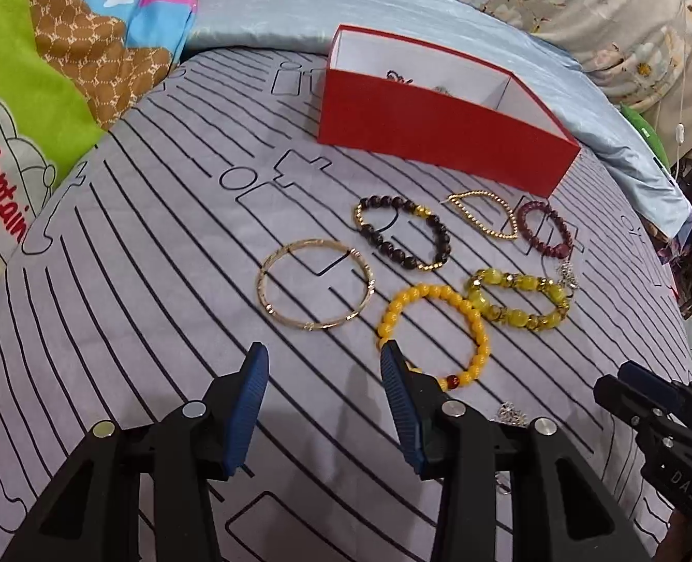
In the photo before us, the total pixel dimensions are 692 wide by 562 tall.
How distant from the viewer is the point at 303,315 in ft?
0.523

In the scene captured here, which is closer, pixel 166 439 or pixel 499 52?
pixel 166 439

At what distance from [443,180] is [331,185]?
0.304 feet

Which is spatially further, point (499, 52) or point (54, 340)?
point (499, 52)

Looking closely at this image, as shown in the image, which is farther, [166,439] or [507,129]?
[507,129]

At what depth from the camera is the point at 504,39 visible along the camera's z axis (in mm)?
668

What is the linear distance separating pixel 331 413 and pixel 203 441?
7.8cm

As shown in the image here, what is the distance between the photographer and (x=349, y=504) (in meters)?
0.114

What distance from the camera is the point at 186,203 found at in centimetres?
18.1

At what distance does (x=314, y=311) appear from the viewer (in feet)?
0.531

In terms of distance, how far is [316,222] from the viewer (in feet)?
0.628

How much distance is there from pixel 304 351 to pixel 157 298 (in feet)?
0.272

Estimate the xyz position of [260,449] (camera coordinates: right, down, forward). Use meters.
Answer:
(-0.036, 0.074, 0.121)

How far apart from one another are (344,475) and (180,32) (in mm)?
509

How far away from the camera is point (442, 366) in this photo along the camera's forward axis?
158 mm

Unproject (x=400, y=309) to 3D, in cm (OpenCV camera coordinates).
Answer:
(2.9, 1.5, 16.9)

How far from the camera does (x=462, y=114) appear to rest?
0.201m

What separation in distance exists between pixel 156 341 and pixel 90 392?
4.7cm

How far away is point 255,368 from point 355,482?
2.83 inches

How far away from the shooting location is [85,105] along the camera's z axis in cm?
21.7

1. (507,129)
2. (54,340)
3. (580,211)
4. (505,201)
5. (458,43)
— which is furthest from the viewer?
(458,43)

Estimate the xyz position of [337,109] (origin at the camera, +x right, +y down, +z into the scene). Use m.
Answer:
(-0.004, -0.124, 0.208)

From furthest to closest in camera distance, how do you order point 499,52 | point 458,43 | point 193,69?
point 499,52, point 458,43, point 193,69
